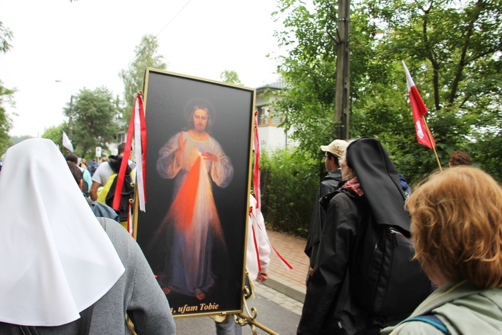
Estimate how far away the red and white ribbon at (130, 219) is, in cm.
302.7
